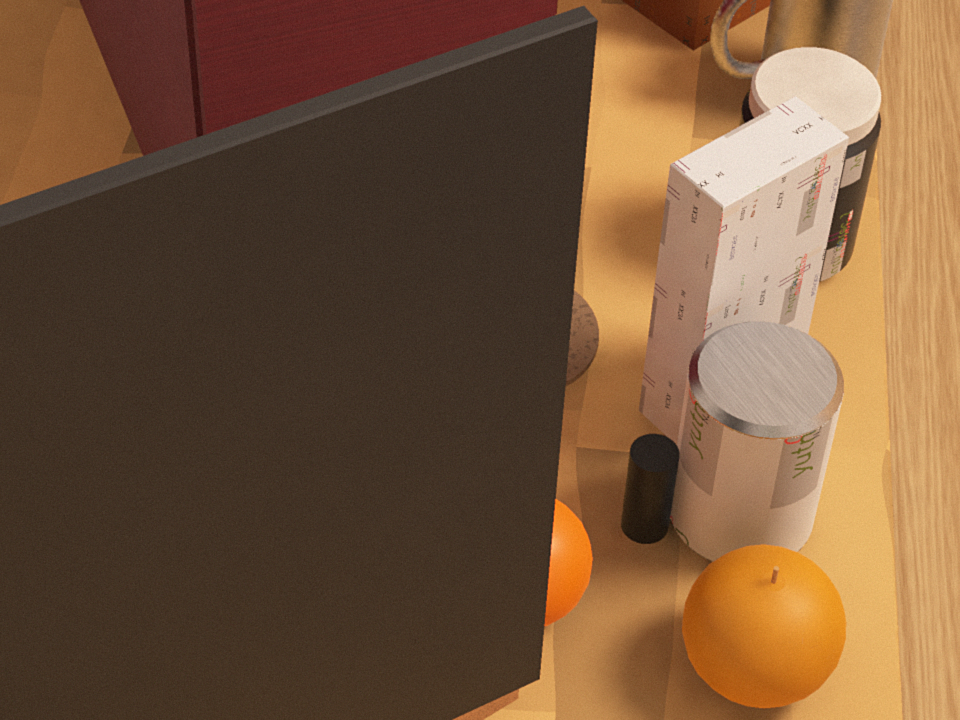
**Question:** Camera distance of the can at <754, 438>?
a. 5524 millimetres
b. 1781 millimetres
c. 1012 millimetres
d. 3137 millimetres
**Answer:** c

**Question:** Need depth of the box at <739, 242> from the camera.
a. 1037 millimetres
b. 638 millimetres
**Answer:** a

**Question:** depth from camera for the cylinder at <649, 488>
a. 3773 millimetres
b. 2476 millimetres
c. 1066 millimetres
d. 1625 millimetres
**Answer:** c

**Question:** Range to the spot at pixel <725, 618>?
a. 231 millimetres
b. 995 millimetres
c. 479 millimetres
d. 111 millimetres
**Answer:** b

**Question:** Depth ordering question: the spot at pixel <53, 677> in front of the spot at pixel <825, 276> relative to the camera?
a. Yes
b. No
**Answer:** a

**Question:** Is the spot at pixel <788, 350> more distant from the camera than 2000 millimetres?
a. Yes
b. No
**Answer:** b

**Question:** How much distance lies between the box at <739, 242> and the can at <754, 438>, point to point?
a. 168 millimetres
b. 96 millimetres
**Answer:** b

